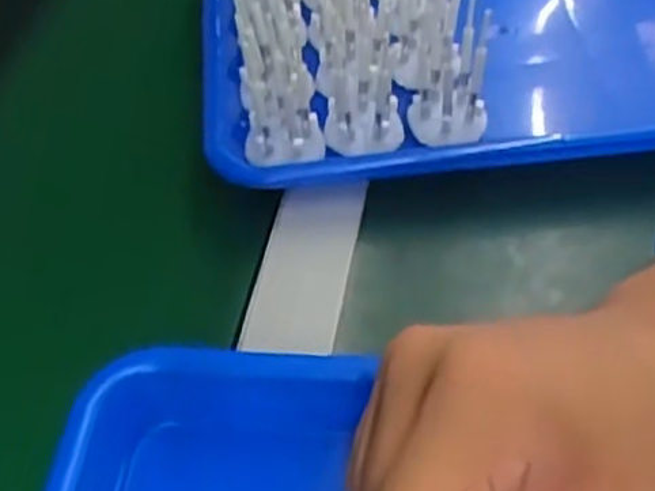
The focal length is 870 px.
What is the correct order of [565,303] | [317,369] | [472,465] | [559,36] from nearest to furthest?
[472,465] → [317,369] → [565,303] → [559,36]

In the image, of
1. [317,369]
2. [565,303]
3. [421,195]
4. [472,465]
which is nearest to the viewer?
[472,465]

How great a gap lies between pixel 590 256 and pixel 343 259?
11.1cm

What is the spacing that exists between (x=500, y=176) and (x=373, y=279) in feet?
0.302

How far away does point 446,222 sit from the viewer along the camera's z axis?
41.0 centimetres

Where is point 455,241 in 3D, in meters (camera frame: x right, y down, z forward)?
(0.059, -0.002, 0.401)

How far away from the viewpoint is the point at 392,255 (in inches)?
15.41

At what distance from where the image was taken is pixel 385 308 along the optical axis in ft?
1.230

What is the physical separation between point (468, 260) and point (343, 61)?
0.131 m

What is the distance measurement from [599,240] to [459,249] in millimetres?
65

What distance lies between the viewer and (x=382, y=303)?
0.376m

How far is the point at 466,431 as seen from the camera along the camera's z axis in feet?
0.656

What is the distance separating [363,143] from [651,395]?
22.6 centimetres

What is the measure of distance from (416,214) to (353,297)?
6.0cm

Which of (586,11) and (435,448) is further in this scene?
(586,11)

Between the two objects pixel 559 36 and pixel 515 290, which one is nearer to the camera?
pixel 515 290

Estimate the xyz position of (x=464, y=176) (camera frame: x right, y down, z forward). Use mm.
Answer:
(66, -34, 420)

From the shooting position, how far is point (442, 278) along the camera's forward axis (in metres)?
0.386

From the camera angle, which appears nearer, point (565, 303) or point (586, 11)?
point (565, 303)

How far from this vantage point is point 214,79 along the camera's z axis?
450mm

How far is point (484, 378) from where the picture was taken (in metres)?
0.206

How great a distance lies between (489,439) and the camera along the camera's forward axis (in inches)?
7.87

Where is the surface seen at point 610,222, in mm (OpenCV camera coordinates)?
(136, -11, 414)
